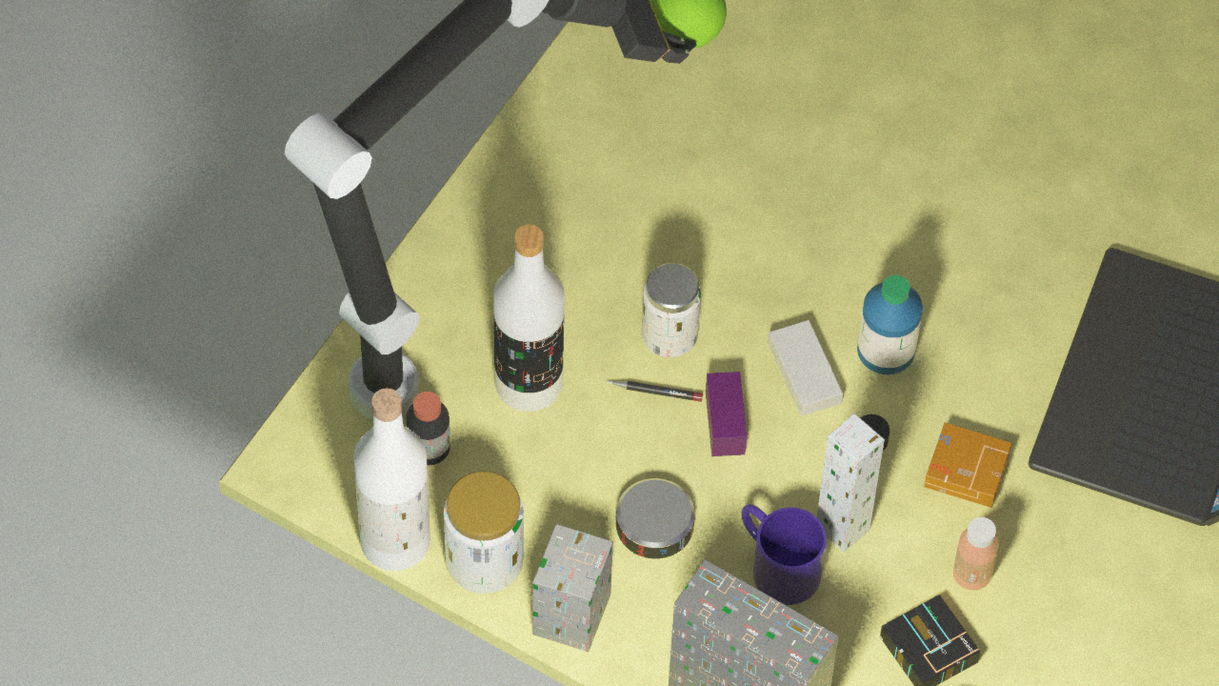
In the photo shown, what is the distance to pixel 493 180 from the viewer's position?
4.41 m

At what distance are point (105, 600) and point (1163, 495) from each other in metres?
1.43

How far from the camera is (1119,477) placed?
420.9 centimetres

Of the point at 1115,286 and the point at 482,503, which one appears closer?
the point at 482,503

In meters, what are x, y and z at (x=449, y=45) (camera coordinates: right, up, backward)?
(-0.162, 0.302, -3.894)

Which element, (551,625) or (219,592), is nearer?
(551,625)

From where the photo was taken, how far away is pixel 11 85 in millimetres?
5284

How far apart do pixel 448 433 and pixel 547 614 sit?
252 millimetres

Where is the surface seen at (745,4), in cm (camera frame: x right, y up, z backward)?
(16.1, 40.1, -454.1)

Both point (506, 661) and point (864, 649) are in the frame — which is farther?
point (506, 661)

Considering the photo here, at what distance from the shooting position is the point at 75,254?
514.5cm

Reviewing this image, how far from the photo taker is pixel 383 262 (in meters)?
4.00

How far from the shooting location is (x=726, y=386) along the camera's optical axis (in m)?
4.22

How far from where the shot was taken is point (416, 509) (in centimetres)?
405.0

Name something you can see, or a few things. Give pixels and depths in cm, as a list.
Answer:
- block (726, 413): 420.7 cm
- box (929, 643): 408.2 cm

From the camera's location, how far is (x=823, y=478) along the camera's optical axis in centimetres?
408.7

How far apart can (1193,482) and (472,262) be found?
2.769ft

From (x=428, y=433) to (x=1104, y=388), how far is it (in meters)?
0.76
